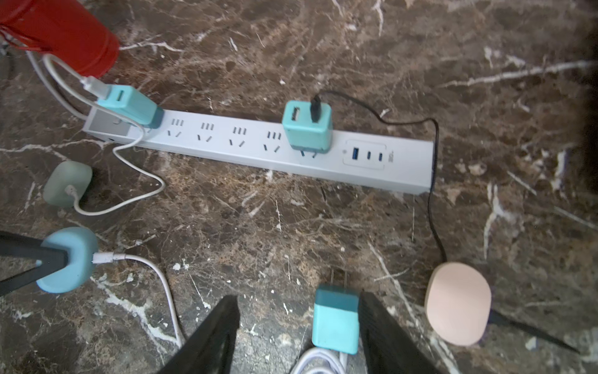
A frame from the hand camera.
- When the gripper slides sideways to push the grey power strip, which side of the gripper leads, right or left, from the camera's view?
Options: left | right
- right
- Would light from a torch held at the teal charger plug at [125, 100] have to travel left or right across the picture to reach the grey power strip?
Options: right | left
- right
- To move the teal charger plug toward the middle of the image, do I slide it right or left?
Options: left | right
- right
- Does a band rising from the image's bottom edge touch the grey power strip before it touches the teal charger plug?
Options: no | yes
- yes
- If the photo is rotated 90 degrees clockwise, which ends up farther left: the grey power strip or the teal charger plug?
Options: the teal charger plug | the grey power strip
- the grey power strip
